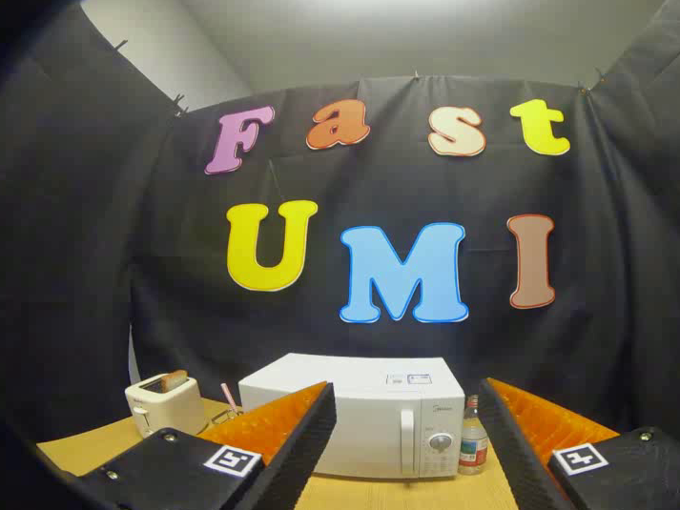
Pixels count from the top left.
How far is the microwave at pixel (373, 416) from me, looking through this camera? Maybe 0.447 meters.
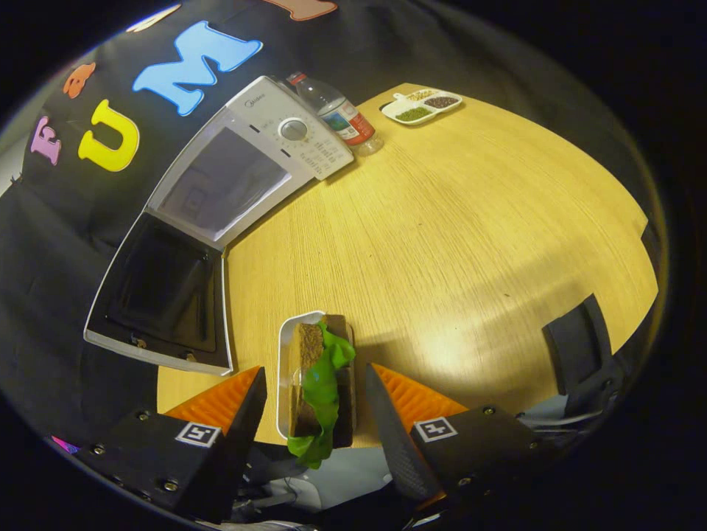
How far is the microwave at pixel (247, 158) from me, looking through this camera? Maybe 0.359 meters.
